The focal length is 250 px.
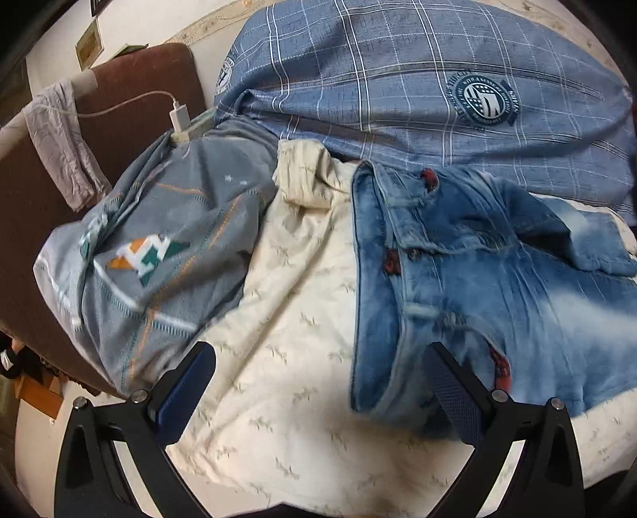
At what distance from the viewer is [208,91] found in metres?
0.696

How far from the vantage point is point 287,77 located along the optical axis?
0.371m

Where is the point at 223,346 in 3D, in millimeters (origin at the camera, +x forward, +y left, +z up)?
(218, 91, -70)

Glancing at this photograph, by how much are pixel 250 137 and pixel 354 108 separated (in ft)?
0.689

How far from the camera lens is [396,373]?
0.152 m

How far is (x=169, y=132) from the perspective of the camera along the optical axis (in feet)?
1.281

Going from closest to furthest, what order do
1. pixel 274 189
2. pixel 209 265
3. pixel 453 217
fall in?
pixel 209 265 < pixel 453 217 < pixel 274 189

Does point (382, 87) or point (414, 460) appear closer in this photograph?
point (414, 460)

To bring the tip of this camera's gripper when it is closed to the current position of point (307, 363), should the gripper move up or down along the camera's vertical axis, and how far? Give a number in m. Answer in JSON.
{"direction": "down", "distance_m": 0.049}

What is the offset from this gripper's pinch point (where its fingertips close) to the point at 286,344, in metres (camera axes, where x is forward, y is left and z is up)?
(0.104, 0.031, -0.035)

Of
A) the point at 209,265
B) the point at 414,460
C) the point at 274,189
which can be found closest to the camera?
the point at 414,460

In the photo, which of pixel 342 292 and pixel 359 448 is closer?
pixel 359 448

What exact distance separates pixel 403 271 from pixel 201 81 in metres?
1.025

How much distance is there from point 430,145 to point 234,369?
461 millimetres

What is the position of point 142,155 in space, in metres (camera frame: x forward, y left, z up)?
(0.325, 0.321, 0.219)

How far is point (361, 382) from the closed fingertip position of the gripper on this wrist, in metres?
0.057

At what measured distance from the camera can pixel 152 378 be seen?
0.203m

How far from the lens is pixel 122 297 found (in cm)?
19.1

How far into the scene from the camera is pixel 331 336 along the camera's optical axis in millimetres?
231

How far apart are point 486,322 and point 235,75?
0.615 metres

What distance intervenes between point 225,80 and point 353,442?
2.471 ft

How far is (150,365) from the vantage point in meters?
0.200

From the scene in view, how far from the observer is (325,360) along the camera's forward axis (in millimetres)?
218

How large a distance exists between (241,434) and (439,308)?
0.207 m

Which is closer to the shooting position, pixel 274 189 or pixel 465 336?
pixel 465 336

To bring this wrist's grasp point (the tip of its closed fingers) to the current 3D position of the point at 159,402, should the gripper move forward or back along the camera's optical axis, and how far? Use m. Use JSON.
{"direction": "back", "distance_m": 0.069}

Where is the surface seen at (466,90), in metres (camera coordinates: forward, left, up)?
(0.291, -0.277, 0.340)
